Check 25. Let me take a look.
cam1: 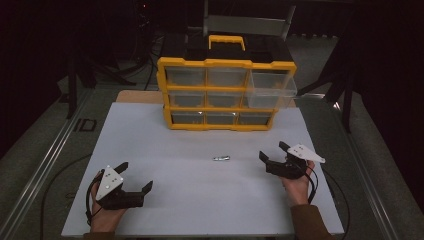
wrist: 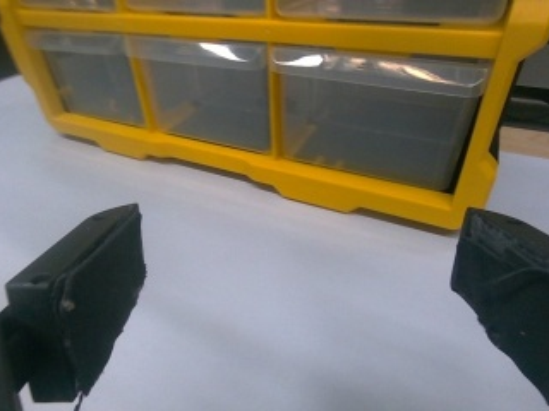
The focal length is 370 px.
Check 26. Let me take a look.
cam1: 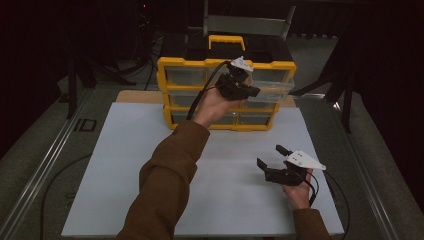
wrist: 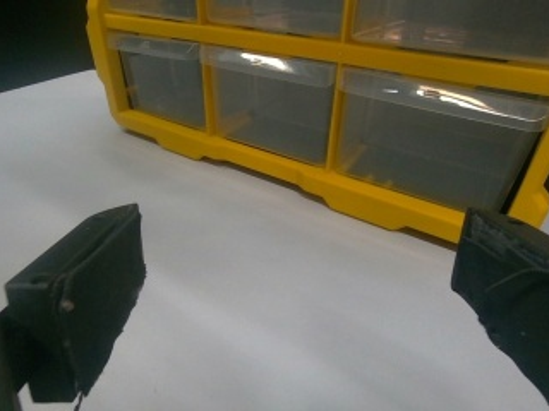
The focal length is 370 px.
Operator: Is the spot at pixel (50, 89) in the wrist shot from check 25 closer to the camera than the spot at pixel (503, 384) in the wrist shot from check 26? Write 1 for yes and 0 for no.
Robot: 0
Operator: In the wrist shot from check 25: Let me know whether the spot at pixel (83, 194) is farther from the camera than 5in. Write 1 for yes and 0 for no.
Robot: 1
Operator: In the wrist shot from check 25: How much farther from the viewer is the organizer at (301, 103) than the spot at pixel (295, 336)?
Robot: approx. 2.2in
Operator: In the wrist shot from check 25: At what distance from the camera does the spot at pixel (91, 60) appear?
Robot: approx. 12.0in
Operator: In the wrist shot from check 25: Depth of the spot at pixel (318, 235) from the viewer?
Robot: approx. 9.6in
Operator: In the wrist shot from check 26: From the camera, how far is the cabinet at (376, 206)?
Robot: approx. 10.6in
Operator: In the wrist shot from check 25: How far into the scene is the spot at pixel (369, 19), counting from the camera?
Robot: approx. 7.7in
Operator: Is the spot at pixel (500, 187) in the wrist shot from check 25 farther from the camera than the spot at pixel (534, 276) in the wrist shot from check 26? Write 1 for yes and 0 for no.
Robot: 1
